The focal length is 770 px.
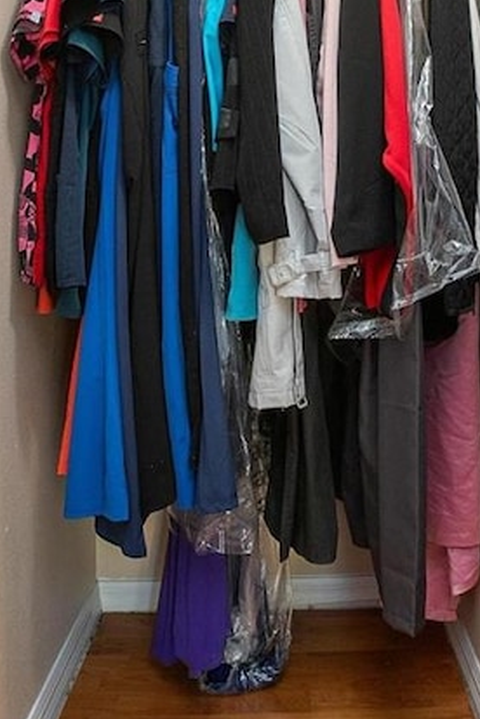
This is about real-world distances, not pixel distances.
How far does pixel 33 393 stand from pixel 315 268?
622mm

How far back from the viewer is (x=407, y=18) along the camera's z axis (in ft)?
4.33

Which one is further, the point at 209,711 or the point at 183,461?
the point at 209,711

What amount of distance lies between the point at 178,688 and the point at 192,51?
1378mm

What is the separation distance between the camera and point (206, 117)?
4.50 ft

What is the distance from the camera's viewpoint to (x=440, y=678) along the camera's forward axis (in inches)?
73.3

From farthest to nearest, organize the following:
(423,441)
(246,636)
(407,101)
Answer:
1. (246,636)
2. (423,441)
3. (407,101)

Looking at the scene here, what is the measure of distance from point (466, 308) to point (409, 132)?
35cm

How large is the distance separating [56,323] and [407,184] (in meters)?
0.84

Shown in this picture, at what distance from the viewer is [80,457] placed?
4.96 feet

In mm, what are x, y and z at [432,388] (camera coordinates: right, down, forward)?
(404, 53, 1619)

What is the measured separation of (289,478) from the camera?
5.36 feet

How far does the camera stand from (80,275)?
1404 mm

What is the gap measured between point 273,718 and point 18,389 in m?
0.88

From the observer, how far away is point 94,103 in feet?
4.62

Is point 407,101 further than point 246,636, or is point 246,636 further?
point 246,636

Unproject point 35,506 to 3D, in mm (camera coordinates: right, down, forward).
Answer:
(-394, 269, 1657)

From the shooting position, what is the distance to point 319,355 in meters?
1.59

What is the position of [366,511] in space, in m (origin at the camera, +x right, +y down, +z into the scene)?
(0.26, 0.29, 1.62)

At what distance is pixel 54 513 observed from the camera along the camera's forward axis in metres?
1.80

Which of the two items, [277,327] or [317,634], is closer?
[277,327]

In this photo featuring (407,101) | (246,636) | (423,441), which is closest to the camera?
(407,101)

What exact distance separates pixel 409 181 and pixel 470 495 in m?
0.69
